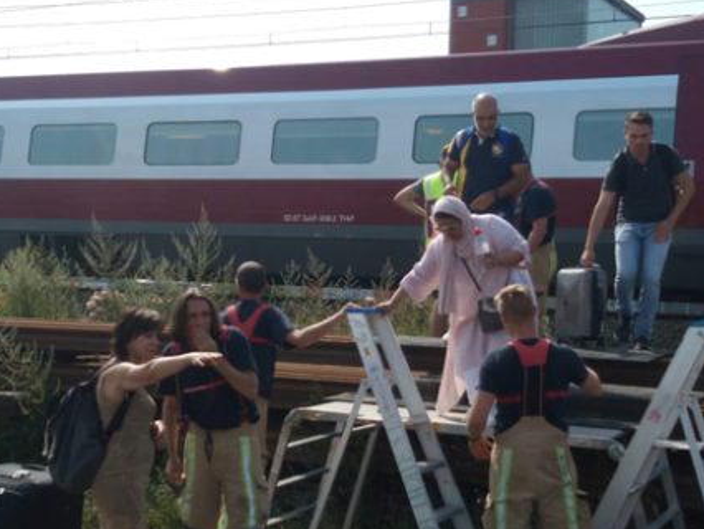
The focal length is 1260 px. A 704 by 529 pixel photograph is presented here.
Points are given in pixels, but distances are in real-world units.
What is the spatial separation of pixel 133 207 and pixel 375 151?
3.69 m

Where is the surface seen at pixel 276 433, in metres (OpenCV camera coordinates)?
(-0.47, 1.05, 7.79)

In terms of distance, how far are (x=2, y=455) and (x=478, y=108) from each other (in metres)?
3.89

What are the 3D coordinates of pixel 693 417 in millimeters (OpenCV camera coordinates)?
(1623, 728, 5982)

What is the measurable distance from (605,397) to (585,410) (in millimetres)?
147

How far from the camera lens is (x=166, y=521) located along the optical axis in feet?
24.4

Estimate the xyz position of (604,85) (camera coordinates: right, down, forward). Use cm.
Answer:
(284, -202, 1421)

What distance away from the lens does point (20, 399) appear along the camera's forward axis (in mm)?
8358

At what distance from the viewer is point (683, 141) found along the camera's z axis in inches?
542

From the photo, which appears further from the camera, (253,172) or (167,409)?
(253,172)

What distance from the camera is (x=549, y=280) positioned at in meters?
9.06

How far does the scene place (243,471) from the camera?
19.1 ft

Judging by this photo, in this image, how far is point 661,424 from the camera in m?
5.57

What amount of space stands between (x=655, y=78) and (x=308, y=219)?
178 inches

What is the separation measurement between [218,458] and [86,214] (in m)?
11.9

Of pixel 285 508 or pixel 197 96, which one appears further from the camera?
pixel 197 96

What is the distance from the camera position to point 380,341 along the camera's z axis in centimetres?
634

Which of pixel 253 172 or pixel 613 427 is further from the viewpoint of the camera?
pixel 253 172

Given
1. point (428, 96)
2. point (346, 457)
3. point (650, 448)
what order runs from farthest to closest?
point (428, 96)
point (346, 457)
point (650, 448)

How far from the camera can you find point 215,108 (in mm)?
16359

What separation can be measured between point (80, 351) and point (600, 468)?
12.6 feet

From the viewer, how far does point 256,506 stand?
5.80 metres

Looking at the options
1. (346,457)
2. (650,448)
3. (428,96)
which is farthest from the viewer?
(428,96)
